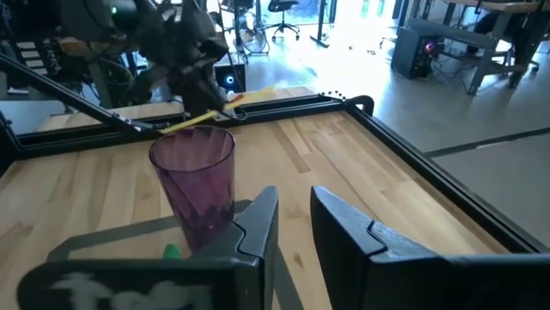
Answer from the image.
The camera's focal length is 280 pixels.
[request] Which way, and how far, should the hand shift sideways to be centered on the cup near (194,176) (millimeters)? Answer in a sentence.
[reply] The lateral offset of the cup near (194,176) from the gripper fingertips is 87 mm left.
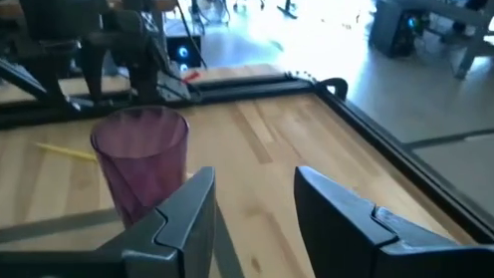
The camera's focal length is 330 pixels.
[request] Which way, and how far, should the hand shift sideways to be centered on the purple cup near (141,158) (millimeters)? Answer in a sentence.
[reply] The lateral offset of the purple cup near (141,158) from the gripper fingertips is 86 mm left.
